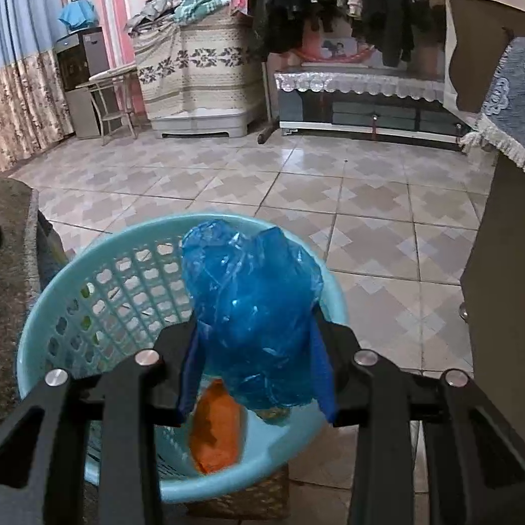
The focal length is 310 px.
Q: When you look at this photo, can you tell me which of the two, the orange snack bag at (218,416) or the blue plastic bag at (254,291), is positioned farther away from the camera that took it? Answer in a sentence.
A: Of the orange snack bag at (218,416) and the blue plastic bag at (254,291), the one sitting further away is the orange snack bag.
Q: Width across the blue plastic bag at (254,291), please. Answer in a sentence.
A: To grasp the blue plastic bag at (254,291), the gripper must open about 4.1 centimetres.
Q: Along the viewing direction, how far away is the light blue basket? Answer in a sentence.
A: The estimated depth of the light blue basket from the camera is 28.2 centimetres.
